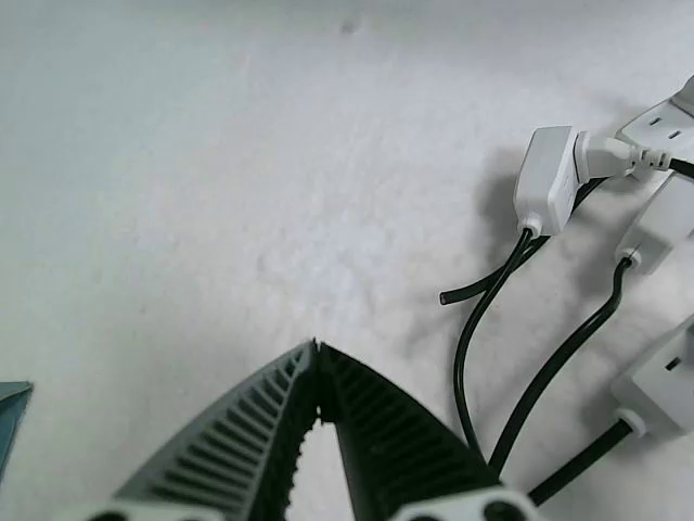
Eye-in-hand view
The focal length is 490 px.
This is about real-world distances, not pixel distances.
A straight line from the spot at pixel (369, 323) to the spot at pixel (493, 382) would be 53 mm long.
The depth of the spot at pixel (306, 364) is 117 mm.
Of the spot at pixel (618, 402) and the spot at pixel (370, 174), the one nearer the lens is the spot at pixel (618, 402).
The spot at pixel (370, 174) and the spot at pixel (235, 217) sit about 69 mm from each other.
